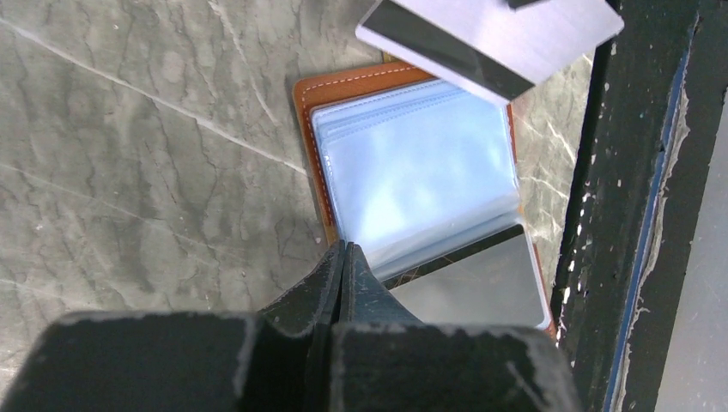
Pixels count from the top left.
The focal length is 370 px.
**Question:** Judging from the image, how far is the surface at (386, 385) from the surface at (55, 296)? In centimeters, please. A rough figure will do. Leave out the unit.
**Answer:** 14

**Question:** From the camera, how far is the surface at (141, 247)? In centimeters, please. A rough figure will do. Leave out the unit.
**Answer:** 13

**Question:** How much deeper does the surface at (551, 179) sit in the image than the surface at (392, 61)? In centimeters, please. A rough figure will do. Leave out the unit.
**Answer:** 5

